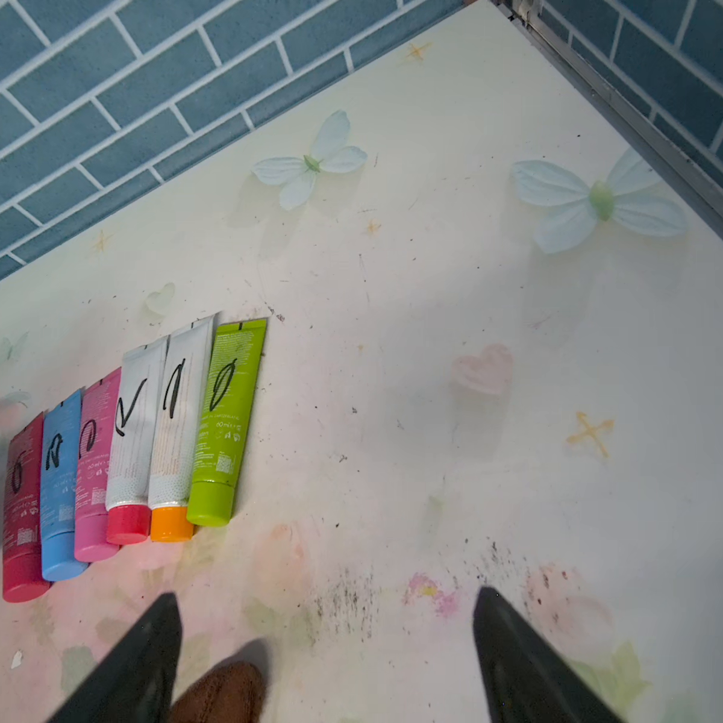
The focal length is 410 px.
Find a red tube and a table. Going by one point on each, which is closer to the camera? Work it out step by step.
Red tube: pixel (21, 495), depth ≈ 34.3 cm
Table: pixel (346, 602), depth ≈ 24.5 cm
Depths: 24.5 < 34.3
Closer to the camera: table
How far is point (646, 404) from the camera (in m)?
0.231
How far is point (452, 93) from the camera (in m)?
0.374
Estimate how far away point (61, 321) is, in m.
0.451
